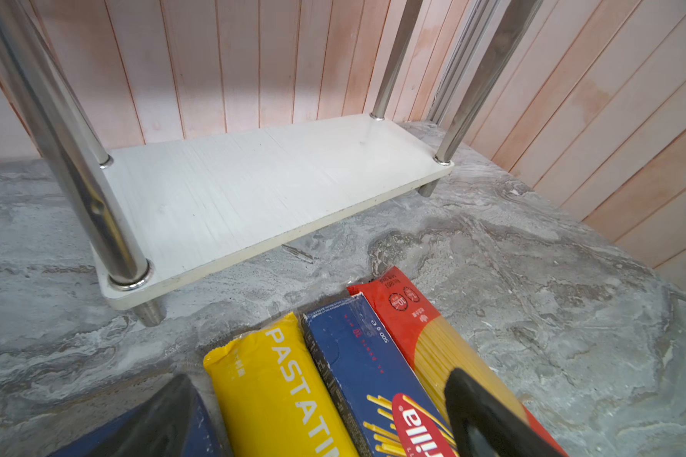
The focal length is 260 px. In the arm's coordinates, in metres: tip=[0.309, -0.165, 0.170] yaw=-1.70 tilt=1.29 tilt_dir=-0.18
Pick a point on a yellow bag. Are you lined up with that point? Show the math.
Yellow bag: pixel (281, 415)
Going straight down, the gripper lands at: (291, 454)
Gap right in the picture ≈ -0.009 m
Gap up in the picture ≈ 0.021 m
Picture right, in the arm's axes = (cos(yaw), sin(yaw)) = (cos(-1.70), sin(-1.70)) = (-0.129, -0.992)
Picture up, in the arm's axes = (-sin(yaw), cos(yaw)) = (0.992, -0.129)
Move = gap right × picture right + gap up × picture up = -0.009 × (-0.129, -0.992) + 0.021 × (0.992, -0.129) = (0.022, 0.006) m
Goal = tip + move = (0.309, -0.165) + (0.022, 0.006) = (0.331, -0.159) m
Distance to move = √(0.022² + 0.006²) = 0.023 m
Lined up (within 0.02 m)? 0.023 ≥ 0.02, so no
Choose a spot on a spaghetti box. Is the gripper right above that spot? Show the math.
Spaghetti box: pixel (396, 428)
Going straight down, the gripper lands at: (291, 454)
Gap right in the picture ≈ 0.076 m
Gap up in the picture ≈ 0.014 m
Picture right, in the arm's axes = (cos(yaw), sin(yaw)) = (cos(-1.70), sin(-1.70)) = (-0.129, -0.992)
Picture up, in the arm's axes = (-sin(yaw), cos(yaw)) = (0.992, -0.129)
Move = gap right × picture right + gap up × picture up = 0.076 × (-0.129, -0.992) + 0.014 × (0.992, -0.129) = (0.004, -0.077) m
Goal = tip + move = (0.309, -0.165) + (0.004, -0.077) = (0.313, -0.242) m
Distance to move = √(0.004² + (-0.077)²) = 0.077 m
Lined up (within 0.02 m)? 0.077 ≥ 0.02, so no
